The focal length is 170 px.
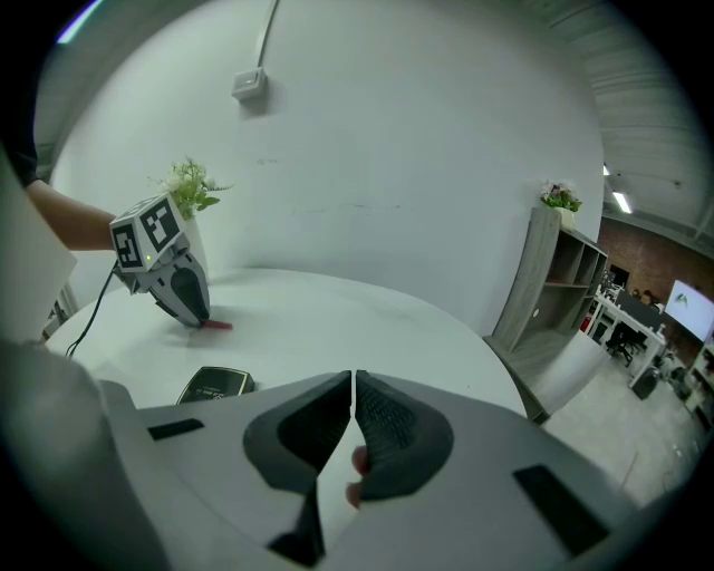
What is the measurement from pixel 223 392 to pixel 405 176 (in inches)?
22.12

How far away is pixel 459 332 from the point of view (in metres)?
0.23

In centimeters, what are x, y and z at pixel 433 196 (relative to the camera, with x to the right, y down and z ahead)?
(22.7, -26.4, 43.3)

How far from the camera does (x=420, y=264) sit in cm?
51.6

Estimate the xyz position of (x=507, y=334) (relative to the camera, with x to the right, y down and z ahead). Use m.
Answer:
(0.667, 0.208, 0.581)

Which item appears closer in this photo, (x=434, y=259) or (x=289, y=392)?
(x=289, y=392)

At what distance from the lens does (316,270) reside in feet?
1.67

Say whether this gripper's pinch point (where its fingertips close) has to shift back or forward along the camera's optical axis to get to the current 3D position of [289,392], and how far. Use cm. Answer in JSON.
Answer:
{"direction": "back", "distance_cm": 2.9}

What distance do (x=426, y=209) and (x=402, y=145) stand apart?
0.19 metres

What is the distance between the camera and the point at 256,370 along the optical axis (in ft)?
0.53

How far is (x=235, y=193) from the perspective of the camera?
0.40 meters

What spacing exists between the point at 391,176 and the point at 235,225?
0.48 m

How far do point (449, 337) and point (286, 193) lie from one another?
0.51 m

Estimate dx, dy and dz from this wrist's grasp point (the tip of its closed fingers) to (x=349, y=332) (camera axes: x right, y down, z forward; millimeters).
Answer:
(-1, 13, 130)

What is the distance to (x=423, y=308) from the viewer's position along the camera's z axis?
30.1cm

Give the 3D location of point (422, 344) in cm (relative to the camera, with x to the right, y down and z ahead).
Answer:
(9.1, 7.8, 21.5)

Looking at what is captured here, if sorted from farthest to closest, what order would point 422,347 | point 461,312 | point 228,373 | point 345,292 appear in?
point 461,312 → point 345,292 → point 422,347 → point 228,373

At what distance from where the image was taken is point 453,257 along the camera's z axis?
1.672 ft

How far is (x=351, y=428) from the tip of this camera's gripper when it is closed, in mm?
78

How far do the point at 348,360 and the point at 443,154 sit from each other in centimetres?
57.0

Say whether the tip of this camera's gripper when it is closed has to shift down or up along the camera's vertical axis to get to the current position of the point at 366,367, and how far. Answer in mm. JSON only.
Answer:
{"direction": "down", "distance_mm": 38}

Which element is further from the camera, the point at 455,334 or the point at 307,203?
the point at 307,203

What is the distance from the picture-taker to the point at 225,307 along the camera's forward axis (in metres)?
0.28

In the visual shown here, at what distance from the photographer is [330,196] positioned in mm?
429

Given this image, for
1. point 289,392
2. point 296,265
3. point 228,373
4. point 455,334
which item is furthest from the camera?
point 296,265

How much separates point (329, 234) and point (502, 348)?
0.85 meters

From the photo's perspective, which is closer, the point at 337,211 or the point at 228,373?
the point at 228,373
